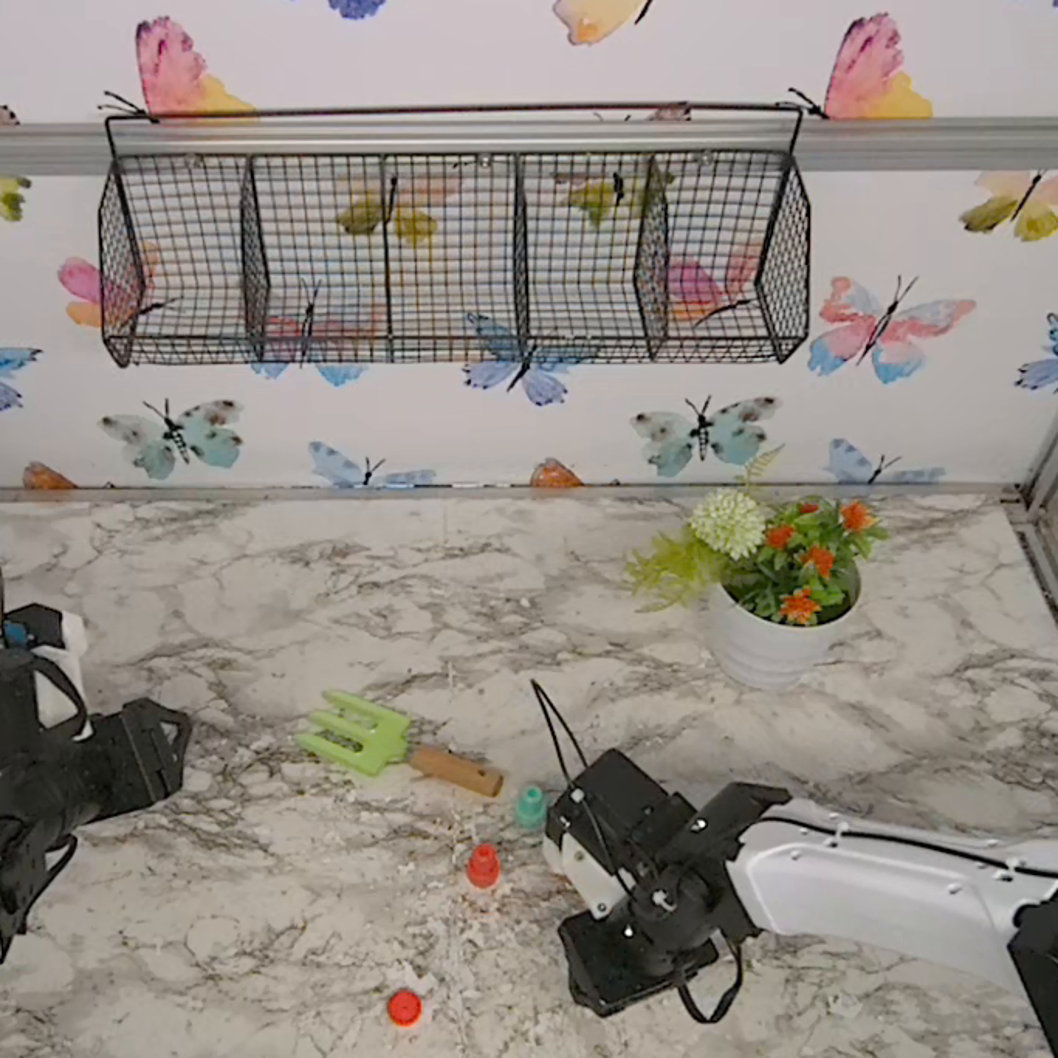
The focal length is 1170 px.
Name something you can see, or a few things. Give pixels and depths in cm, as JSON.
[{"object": "potted flower plant", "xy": [775, 578], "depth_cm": 99.3}]
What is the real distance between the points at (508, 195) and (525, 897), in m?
0.571
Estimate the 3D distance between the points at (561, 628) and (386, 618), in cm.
16.9
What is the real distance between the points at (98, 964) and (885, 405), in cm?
91.3
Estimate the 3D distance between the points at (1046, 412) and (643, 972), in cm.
77.0
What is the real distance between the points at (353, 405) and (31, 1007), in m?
0.636
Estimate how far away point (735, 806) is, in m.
0.681
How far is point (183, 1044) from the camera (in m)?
0.876
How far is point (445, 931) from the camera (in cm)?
92.5
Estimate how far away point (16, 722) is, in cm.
65.7
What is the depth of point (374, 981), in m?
0.907
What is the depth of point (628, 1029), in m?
0.880
